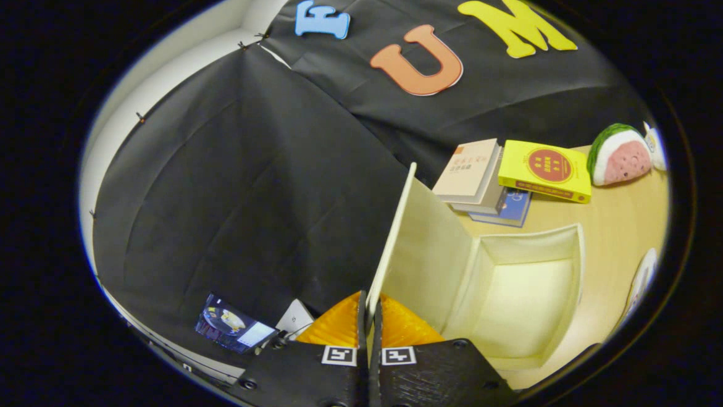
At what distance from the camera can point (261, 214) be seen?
0.757m

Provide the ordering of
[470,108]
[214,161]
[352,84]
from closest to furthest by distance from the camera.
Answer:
[470,108], [214,161], [352,84]

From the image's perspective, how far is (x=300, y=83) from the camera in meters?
0.742

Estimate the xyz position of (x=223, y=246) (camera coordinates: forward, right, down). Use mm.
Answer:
(688, -605, 207)

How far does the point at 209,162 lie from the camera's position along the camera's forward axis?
0.635m

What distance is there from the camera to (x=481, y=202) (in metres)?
0.462

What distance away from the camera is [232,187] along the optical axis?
695mm

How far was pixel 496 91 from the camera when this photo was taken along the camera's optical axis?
0.448 metres

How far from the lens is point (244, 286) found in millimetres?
732

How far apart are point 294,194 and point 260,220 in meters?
0.192

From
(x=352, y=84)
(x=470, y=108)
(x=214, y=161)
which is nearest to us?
(x=470, y=108)

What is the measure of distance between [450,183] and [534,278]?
41.0 cm

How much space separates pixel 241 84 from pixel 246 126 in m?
0.290

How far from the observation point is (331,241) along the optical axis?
0.885 meters

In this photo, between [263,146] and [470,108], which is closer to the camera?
[470,108]

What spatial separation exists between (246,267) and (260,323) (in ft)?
0.981

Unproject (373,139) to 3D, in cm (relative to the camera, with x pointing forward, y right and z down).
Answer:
(88.4, 5.1, -34.3)

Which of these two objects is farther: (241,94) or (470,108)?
(241,94)

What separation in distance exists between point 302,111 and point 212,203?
60.0 cm

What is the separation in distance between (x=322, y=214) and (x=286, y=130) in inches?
17.83

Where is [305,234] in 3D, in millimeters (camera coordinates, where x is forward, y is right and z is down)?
(839, -247, 157)

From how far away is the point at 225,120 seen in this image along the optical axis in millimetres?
643

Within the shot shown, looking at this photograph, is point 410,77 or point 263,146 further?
point 263,146
